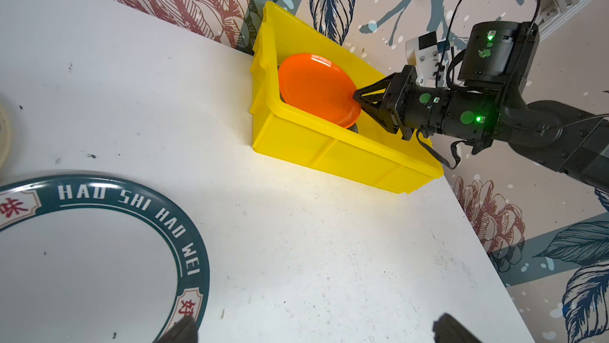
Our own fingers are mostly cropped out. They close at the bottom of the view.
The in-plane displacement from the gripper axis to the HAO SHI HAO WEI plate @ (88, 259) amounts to 186mm left and 51mm down.
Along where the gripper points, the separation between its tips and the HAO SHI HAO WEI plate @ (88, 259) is 91mm.
